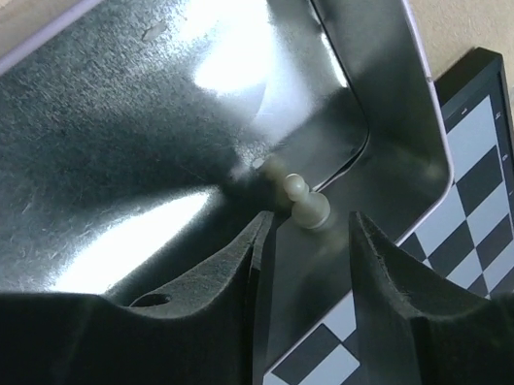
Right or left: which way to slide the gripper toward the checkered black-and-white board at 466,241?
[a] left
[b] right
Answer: [b]
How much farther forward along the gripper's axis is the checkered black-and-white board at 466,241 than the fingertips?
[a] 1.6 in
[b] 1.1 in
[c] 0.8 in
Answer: [a]
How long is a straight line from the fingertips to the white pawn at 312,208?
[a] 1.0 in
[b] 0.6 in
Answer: [b]
